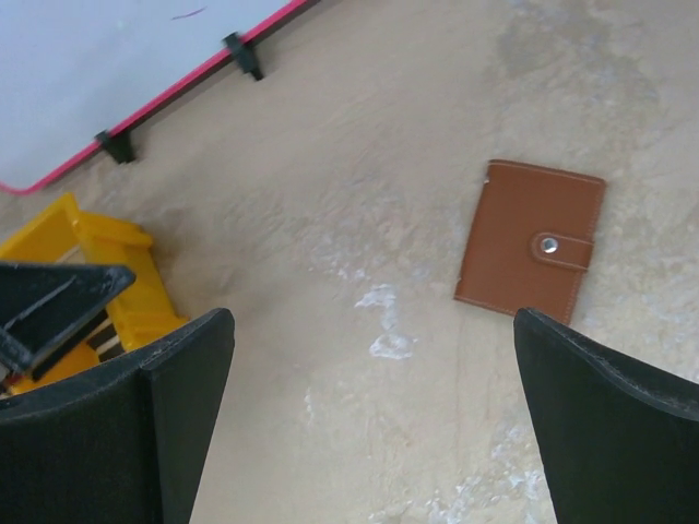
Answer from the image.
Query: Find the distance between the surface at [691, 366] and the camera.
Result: around 28.5 cm
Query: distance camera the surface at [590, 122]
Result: around 32.4 cm
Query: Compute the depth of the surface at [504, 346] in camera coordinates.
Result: around 32.9 cm
